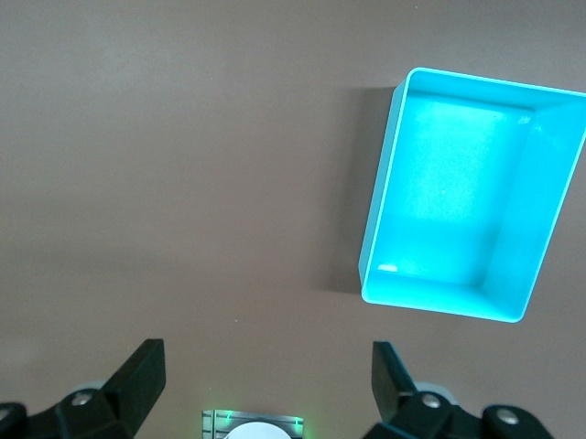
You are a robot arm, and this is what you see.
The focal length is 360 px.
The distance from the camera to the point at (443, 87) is 49.1 cm.
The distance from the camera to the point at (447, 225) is 58.1 cm.
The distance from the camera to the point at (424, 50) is 52.2 cm.
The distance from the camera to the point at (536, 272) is 47.6 cm.
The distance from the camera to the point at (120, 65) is 53.4 cm.
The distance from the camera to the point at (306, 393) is 67.2 cm.
